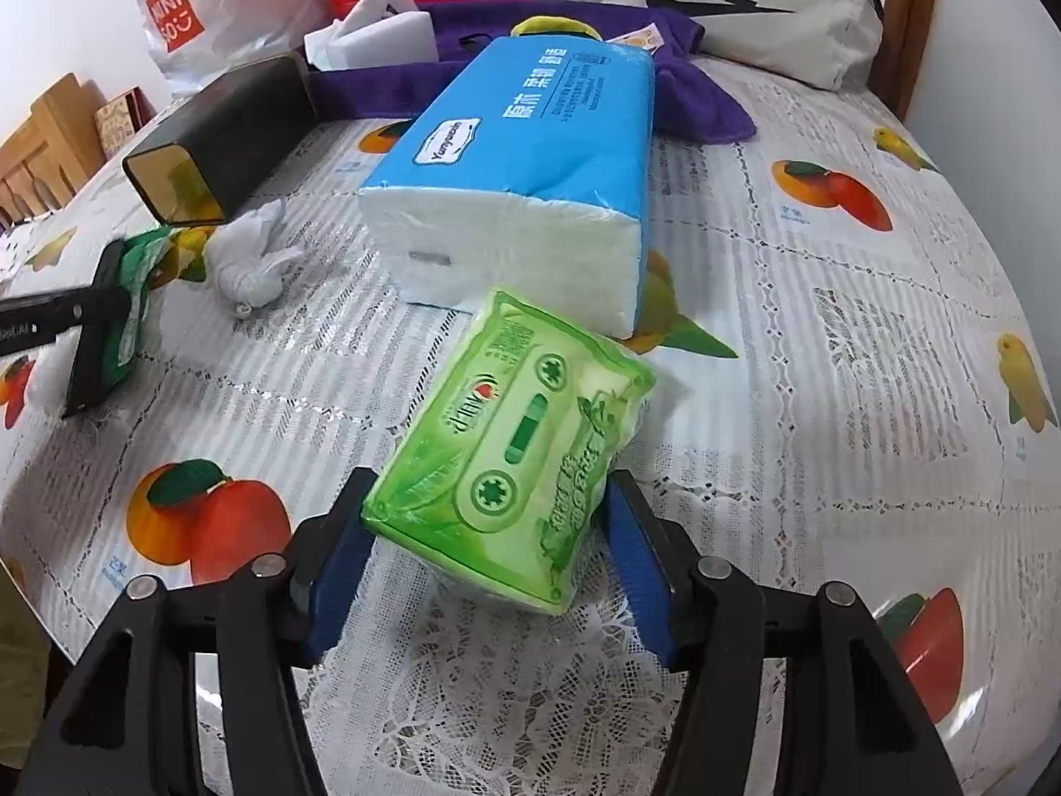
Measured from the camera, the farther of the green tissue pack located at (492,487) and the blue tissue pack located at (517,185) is the blue tissue pack.
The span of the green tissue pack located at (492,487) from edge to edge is five centimetres.
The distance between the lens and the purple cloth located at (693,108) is twenty-one centimetres.
